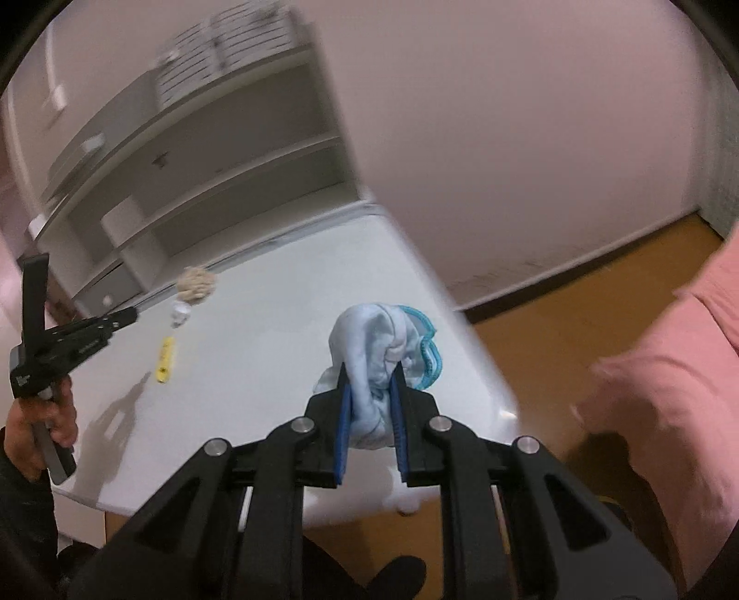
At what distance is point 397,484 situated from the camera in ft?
0.492

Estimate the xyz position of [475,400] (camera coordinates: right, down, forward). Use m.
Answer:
(0.071, 0.066, 0.177)

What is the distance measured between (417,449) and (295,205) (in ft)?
1.836

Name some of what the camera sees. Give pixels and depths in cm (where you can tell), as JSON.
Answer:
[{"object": "pink bed", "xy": [683, 369]}, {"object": "bunched pale-blue cloth", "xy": [373, 350], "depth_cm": 11.1}]

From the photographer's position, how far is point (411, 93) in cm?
49.8

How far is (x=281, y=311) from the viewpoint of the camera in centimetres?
30.4

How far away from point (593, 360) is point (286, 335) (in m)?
0.993

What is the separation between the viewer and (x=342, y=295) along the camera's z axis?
296mm

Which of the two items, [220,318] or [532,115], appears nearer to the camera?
[220,318]

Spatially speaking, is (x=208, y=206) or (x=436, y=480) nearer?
(x=436, y=480)

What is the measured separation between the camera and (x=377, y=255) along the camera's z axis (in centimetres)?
33.4

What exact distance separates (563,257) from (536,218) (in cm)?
28.6

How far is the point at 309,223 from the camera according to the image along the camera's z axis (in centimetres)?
45.5

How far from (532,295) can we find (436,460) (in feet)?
3.714

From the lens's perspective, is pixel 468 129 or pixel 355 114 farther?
pixel 468 129

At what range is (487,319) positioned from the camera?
1.015 m

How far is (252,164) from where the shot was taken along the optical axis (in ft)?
1.399

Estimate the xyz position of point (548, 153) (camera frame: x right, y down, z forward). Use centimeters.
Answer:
(53.7, -45.6, 65.0)
